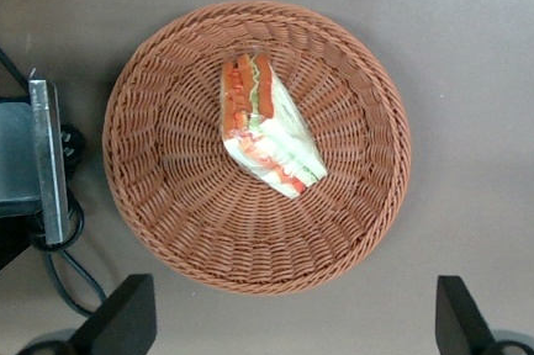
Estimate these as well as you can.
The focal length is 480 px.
The distance from the fingertips to the sandwich is 219 mm.
Seen from the camera, the basket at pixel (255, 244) lies at a depth of 522 mm.
Relative to the jaws, the side-to-side position of the basket is 72 mm left.
